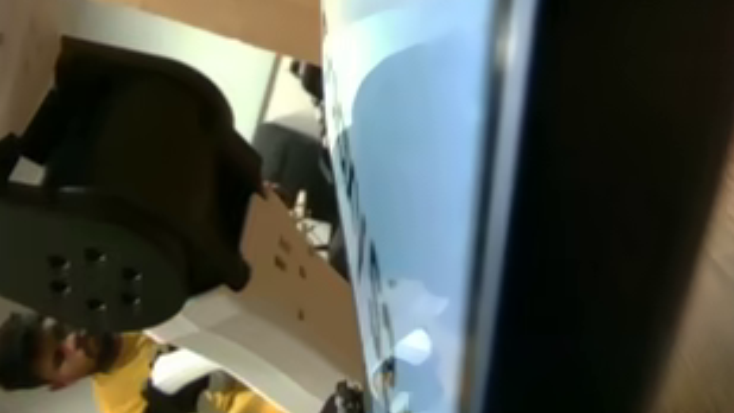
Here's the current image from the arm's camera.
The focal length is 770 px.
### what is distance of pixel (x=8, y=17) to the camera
About 231 millimeters

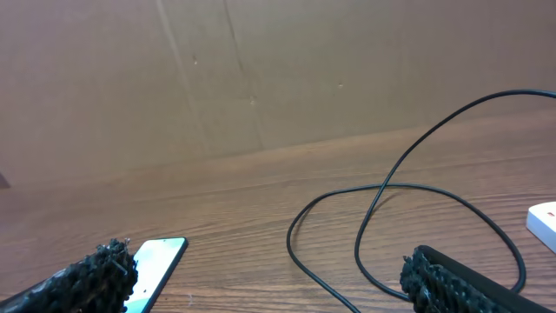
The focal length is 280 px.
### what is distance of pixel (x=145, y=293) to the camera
About 333 millimeters

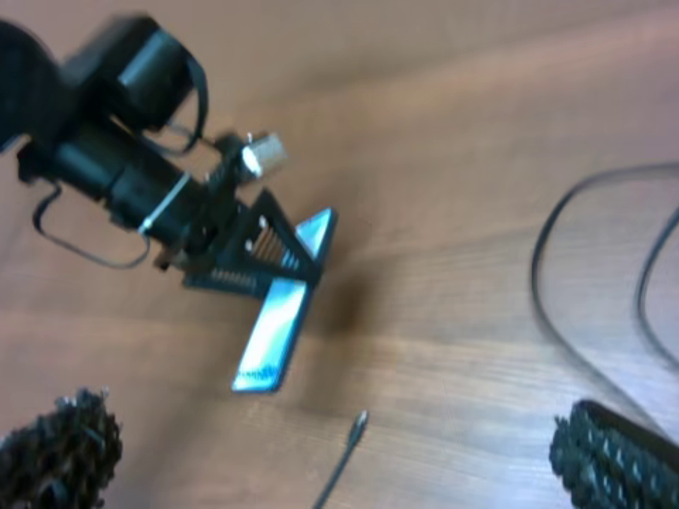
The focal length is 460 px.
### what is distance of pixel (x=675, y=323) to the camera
About 341 millimeters

